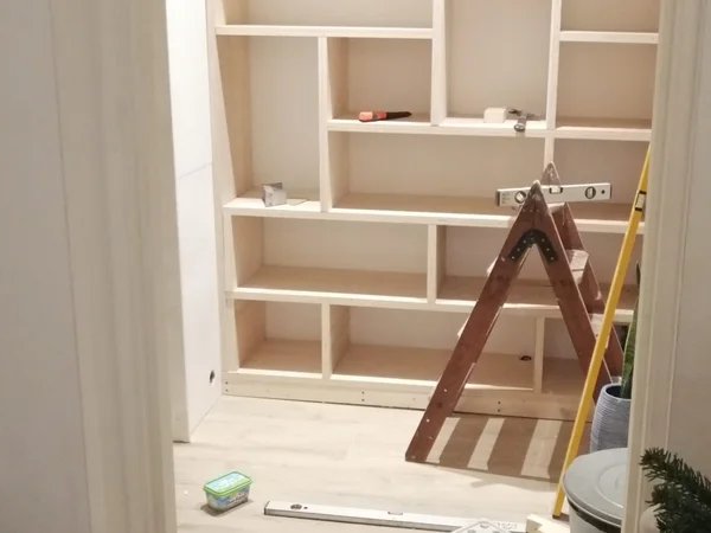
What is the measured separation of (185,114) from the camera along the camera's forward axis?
9.85ft

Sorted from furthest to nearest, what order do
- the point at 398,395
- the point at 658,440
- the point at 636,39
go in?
the point at 398,395 → the point at 636,39 → the point at 658,440

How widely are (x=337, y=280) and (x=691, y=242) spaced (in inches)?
91.2

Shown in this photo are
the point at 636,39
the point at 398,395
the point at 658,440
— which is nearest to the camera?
the point at 658,440

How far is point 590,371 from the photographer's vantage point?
2.64 metres

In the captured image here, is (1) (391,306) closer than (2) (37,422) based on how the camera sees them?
No

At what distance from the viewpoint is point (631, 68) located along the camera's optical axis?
3215mm

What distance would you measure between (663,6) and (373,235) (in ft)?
7.74

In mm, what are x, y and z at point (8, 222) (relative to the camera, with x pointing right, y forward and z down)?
(-562, 1483, -72)

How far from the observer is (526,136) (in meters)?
3.07

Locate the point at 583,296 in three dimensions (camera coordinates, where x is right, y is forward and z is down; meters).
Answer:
(0.78, 3.05, 0.10)

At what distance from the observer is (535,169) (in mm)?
3401

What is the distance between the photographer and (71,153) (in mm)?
1436

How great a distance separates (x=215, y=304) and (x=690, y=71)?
240 cm

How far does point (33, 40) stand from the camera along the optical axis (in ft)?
4.59

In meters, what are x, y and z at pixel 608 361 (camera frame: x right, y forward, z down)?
(0.83, 2.92, 0.31)

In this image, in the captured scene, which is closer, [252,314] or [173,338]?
[173,338]

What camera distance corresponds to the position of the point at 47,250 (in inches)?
58.4

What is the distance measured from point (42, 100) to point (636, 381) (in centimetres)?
104

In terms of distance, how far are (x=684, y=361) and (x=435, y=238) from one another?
6.25 ft

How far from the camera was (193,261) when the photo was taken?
314 cm

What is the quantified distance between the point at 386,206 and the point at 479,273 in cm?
50

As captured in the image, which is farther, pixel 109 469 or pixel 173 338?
pixel 173 338
